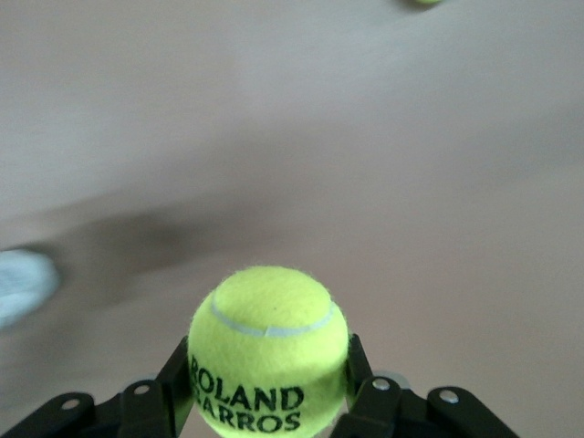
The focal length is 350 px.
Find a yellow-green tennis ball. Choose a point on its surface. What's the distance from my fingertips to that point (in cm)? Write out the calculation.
Where the fingertips would meet: pixel (270, 349), depth ~ 16.4 cm
Yellow-green tennis ball: pixel (268, 335), depth ~ 12.5 cm
Forward = object depth - fingertip depth = 12.5 - 16.4 = -3.9 cm
Right of the fingertips ~ 0.2 cm
Down from the fingertips ~ -1.9 cm
Straight-line distance = sqrt(forward**2 + right**2 + down**2) = sqrt((-3.9)**2 + 0.2**2 + (-1.9)**2) = 4.3 cm
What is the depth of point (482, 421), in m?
0.093
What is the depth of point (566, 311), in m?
0.487
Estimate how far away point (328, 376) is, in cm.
12.6
